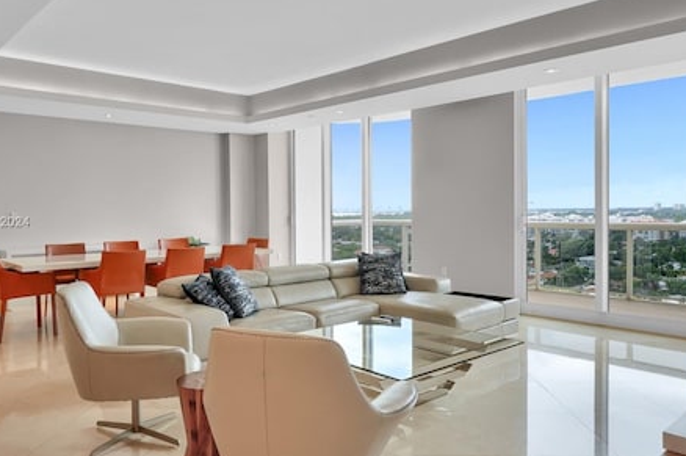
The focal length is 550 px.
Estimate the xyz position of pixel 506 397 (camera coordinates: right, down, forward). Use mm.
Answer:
(1069, 1107, 3622)

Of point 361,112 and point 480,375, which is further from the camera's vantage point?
point 361,112

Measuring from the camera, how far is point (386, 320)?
13.7ft

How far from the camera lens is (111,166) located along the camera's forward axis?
24.8 feet

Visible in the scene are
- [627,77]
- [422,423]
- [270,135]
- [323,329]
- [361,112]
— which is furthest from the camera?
[270,135]

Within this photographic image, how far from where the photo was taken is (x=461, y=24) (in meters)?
4.83

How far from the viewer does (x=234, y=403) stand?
1862 millimetres

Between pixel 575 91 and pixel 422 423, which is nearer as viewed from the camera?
pixel 422 423

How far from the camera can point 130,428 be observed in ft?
9.88

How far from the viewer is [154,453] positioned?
2801 mm

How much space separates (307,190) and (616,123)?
479 cm

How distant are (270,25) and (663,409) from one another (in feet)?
13.4

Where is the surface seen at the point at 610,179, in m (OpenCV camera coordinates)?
(2.76, -0.50, 5.73)

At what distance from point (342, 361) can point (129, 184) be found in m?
6.76

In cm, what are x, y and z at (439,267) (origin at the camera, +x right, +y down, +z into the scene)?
(120, 49, 687)

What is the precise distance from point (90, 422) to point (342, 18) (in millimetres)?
3537

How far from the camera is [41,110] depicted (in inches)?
250

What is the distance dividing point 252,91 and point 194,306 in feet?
14.0

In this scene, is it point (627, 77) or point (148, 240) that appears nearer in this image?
point (627, 77)

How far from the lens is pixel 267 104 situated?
24.7 feet

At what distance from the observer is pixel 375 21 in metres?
4.68

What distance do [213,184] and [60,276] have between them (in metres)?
3.47

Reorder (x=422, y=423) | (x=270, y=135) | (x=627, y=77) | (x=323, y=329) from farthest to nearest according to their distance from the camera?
1. (x=270, y=135)
2. (x=627, y=77)
3. (x=323, y=329)
4. (x=422, y=423)
